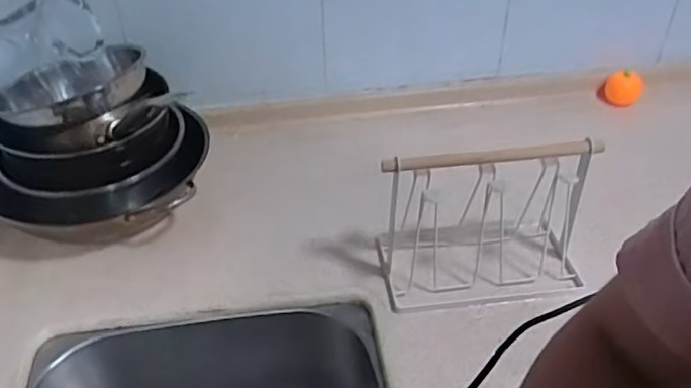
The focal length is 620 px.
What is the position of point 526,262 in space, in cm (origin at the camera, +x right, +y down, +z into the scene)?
(22.7, 8.5, 77.9)

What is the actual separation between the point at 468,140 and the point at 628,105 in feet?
0.924

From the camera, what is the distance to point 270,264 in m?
0.788

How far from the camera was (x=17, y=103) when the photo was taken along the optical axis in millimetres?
833

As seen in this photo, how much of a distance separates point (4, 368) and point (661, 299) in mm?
663

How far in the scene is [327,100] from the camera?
1079 millimetres

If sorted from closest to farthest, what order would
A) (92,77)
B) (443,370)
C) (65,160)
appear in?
(443,370)
(65,160)
(92,77)

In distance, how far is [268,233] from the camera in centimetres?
84.6

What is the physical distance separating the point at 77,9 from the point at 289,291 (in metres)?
0.449

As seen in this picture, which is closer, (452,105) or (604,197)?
(604,197)

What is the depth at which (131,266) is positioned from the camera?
0.802 meters

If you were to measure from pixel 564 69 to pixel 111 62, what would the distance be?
2.479 feet

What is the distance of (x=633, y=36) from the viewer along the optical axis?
1.072 metres

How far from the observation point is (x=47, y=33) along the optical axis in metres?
0.861

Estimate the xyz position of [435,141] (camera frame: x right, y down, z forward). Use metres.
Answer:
(0.164, -0.094, 1.130)

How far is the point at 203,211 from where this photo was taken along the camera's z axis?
85.0 centimetres

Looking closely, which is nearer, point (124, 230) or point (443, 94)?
point (124, 230)

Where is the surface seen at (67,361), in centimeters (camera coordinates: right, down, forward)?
(-31.5, 18.9, 70.6)

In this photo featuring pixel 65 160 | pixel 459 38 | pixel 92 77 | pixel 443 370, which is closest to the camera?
pixel 443 370

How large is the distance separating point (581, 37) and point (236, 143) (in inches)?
24.41

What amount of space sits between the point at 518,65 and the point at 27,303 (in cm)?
85.2

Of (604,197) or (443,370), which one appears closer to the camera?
(443,370)

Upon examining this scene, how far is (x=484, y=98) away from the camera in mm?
1117
